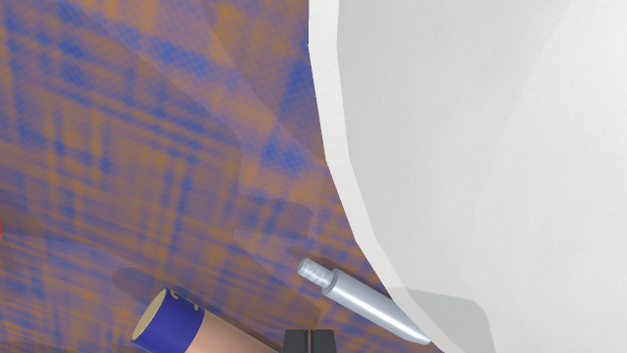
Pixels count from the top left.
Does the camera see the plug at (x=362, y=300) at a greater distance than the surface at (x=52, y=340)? No.
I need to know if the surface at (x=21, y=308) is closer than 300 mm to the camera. Yes.
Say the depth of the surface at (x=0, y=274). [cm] ~16.7 cm.
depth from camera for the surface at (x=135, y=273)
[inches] ~5.9 in.
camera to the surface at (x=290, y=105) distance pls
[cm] ~9.8 cm.
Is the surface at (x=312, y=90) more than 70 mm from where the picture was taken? Yes.
